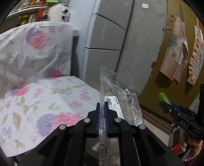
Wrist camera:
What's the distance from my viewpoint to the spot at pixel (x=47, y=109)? About 22.3 centimeters
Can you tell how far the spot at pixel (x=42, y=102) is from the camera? About 23.9 centimeters
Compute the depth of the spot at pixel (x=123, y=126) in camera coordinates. About 6.6 centimeters
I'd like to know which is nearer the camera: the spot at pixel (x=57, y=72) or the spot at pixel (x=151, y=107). The spot at pixel (x=57, y=72)
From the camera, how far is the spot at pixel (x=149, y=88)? About 78.7 centimeters
